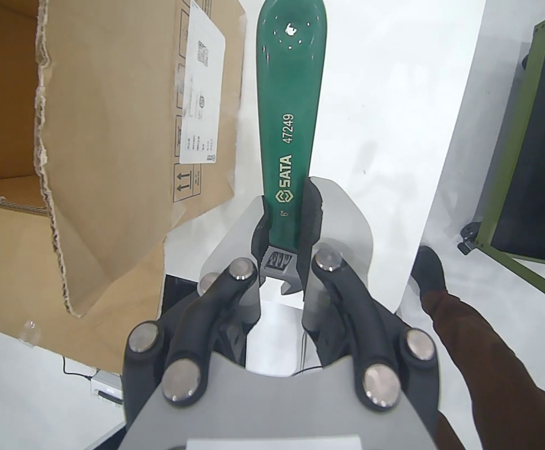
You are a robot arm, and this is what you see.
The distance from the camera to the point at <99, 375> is 134.9 cm.
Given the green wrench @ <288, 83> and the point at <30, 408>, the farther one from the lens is the point at <30, 408>.
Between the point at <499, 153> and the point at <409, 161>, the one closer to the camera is the point at <409, 161>.
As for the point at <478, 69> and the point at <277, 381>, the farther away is the point at <478, 69>.
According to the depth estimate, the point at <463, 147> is 83.3 cm from the camera.
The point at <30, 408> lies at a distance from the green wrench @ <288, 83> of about 224.8 cm.
